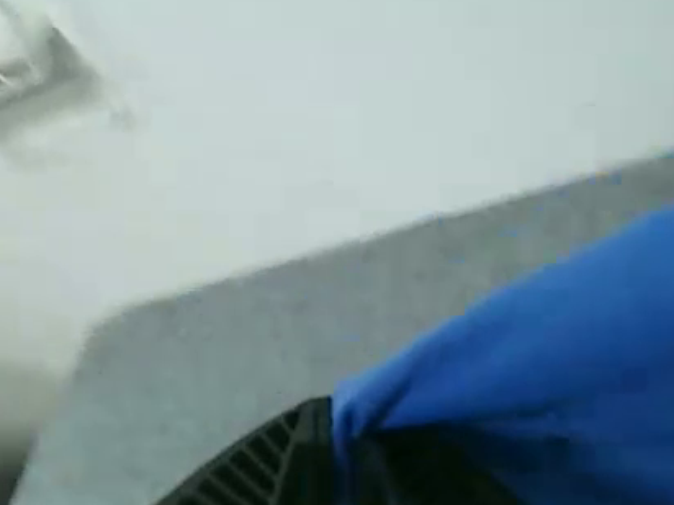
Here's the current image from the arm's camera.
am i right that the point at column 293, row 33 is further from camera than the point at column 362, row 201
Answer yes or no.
no
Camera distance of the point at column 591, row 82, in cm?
55.3
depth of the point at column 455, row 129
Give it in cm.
59.4
